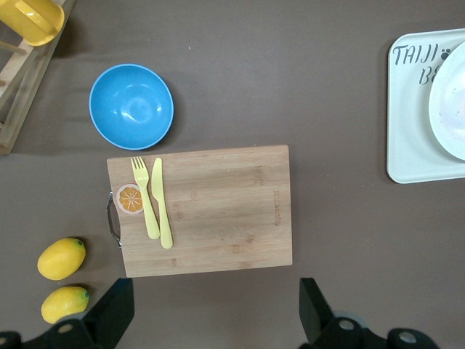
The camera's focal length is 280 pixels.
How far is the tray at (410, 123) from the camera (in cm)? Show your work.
Physical size ≈ 26.6 cm
Opposite edges: (425, 33), (425, 181)
Size in pixels = 181 − 33 = 148 px
Distance = focal length × physical size ÷ size in pixels = 280 × 26.6 ÷ 148 = 50.3 cm
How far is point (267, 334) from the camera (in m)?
0.598
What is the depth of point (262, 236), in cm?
54.0
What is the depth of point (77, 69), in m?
0.486
